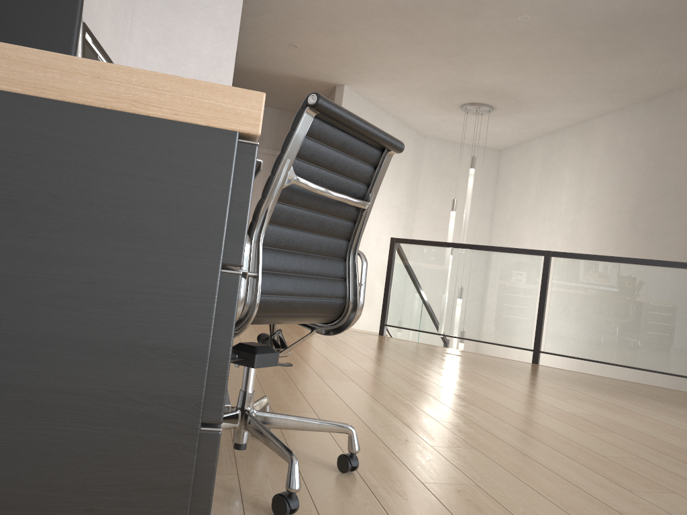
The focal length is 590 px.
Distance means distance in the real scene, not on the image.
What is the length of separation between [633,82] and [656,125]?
539mm

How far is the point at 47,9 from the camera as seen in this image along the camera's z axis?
3.30 feet

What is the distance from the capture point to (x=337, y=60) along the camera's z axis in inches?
235

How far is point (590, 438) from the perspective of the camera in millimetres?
2610

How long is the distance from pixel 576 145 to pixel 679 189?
5.97ft

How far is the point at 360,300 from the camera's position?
71.7 inches

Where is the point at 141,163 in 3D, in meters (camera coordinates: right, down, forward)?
(-0.18, -0.09, 0.55)

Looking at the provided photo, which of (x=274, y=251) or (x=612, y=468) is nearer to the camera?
(x=274, y=251)

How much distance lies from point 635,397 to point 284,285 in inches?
132

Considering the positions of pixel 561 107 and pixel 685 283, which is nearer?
pixel 685 283

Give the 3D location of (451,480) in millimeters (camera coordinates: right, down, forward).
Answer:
(330, 679, 1810)

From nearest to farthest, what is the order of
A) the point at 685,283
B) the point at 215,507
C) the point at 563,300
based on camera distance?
1. the point at 215,507
2. the point at 685,283
3. the point at 563,300

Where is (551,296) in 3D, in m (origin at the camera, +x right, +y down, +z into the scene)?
(1.82, 0.34, 5.21)

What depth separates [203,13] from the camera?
11.4 feet

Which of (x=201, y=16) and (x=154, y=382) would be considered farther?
(x=201, y=16)

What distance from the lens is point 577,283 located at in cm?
511

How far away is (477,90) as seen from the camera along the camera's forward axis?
20.9 feet

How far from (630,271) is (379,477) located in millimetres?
3905

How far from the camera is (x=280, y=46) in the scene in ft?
19.1

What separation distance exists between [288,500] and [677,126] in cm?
560

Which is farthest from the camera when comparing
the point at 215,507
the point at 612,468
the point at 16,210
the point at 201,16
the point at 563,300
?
the point at 563,300

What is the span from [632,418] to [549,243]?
4.40 m

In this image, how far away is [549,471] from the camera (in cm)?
204
